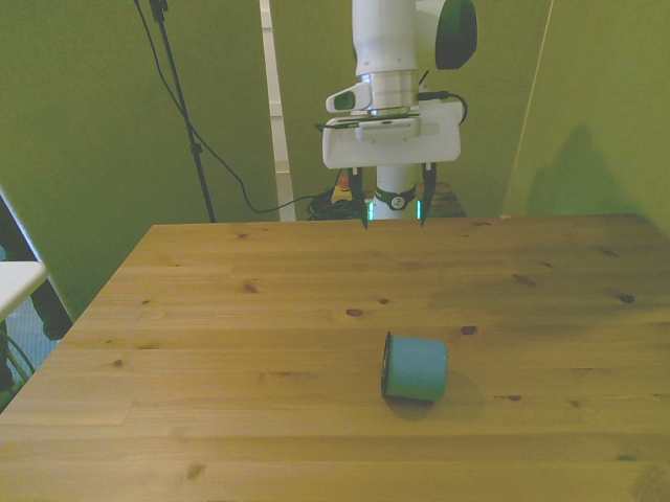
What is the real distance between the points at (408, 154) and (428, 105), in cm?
7.1
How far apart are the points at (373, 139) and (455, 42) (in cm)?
17.6
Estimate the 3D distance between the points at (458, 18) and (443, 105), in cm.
12.3
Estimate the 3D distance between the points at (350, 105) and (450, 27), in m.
0.18
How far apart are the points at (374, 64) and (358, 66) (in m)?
0.03
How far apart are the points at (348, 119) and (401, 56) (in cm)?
10.5
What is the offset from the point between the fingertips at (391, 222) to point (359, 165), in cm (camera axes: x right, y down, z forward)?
-5.1, -8.2, -3.2
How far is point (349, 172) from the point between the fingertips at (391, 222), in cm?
10.2
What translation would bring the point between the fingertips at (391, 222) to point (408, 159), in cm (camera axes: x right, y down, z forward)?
1.8, -8.6, -5.3
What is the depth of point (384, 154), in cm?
59.1
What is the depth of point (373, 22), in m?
0.52
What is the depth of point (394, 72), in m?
0.53
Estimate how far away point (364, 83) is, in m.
0.55
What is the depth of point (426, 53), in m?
0.59
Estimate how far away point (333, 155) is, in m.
0.60
